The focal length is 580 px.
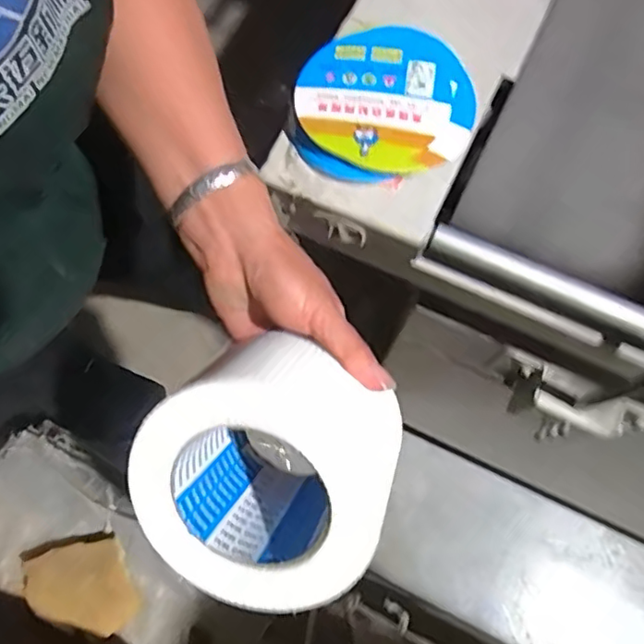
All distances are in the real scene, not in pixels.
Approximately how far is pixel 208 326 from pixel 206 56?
0.814m

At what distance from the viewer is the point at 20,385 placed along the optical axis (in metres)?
0.554

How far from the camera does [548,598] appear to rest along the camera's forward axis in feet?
3.399

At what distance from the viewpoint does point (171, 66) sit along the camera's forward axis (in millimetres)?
325

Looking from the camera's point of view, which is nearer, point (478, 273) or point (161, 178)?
point (161, 178)

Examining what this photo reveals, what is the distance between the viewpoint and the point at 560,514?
1.058 m

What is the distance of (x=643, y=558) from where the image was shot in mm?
1039

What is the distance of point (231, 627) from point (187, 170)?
13.76 inches

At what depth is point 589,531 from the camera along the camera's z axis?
1.050m

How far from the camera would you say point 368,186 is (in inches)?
16.74

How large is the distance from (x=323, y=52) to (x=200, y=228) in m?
0.195

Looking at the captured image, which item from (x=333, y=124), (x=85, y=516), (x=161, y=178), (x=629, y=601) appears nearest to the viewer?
(x=161, y=178)

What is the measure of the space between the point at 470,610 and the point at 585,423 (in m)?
0.688

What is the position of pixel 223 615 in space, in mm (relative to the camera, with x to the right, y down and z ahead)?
(-80, 235, 451)

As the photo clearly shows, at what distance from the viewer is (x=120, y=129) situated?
329mm

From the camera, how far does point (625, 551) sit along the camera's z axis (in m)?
1.047

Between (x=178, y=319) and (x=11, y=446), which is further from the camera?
(x=178, y=319)

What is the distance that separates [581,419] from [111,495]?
0.401 m

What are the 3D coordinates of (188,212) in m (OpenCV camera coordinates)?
(-0.077, -0.063, 0.330)

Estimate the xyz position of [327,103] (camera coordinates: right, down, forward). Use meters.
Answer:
(0.003, -0.156, 0.420)

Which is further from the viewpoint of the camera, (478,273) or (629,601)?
(629,601)

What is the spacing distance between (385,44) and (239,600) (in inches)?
15.28

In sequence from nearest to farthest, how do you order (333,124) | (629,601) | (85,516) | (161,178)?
(161,178) < (333,124) < (85,516) < (629,601)
